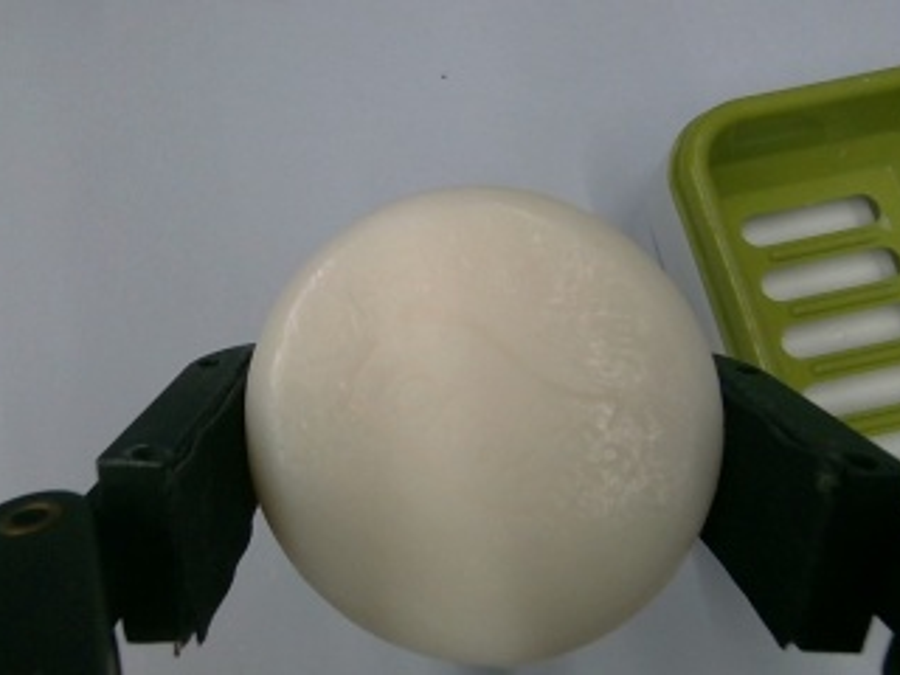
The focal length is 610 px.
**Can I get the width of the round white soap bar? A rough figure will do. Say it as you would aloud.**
Fifty-seven millimetres

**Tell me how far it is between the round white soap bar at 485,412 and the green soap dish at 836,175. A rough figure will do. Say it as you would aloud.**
One hundred seventy-seven millimetres

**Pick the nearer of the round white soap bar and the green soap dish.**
The round white soap bar

